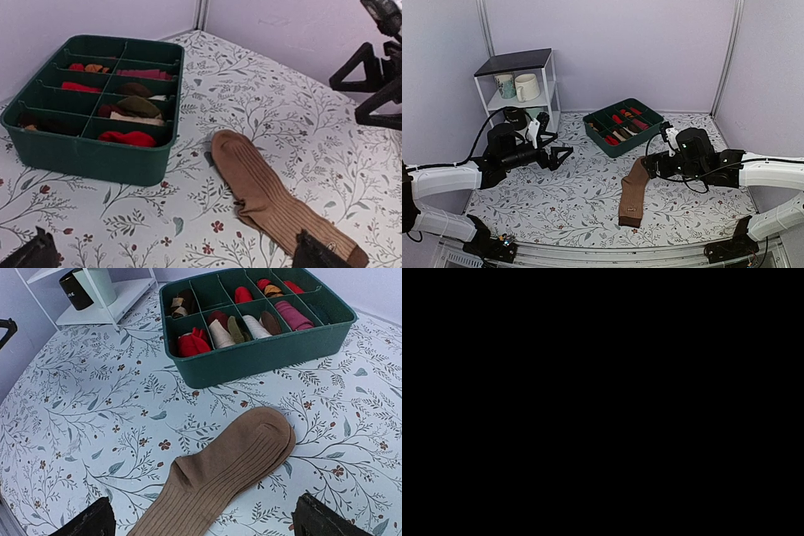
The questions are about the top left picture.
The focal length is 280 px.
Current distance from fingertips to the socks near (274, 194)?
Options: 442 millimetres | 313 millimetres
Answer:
313 millimetres
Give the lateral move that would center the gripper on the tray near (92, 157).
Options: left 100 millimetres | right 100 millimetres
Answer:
left 100 millimetres
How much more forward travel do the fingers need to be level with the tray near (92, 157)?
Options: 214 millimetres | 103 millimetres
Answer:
214 millimetres
